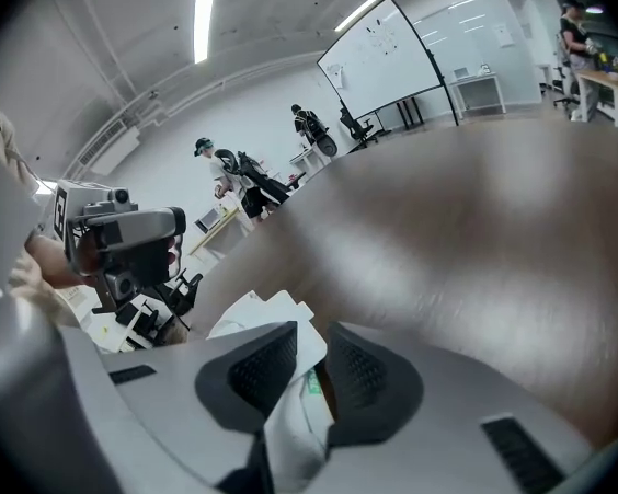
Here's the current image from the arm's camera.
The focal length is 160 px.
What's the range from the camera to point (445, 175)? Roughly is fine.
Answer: 19 centimetres.
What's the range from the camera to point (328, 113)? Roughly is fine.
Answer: 348 centimetres.
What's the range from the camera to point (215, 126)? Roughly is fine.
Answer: 249 centimetres.
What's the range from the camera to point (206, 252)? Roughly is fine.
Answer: 296 centimetres.
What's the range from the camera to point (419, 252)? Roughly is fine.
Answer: 14 centimetres.
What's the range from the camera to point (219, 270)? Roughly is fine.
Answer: 49 centimetres.
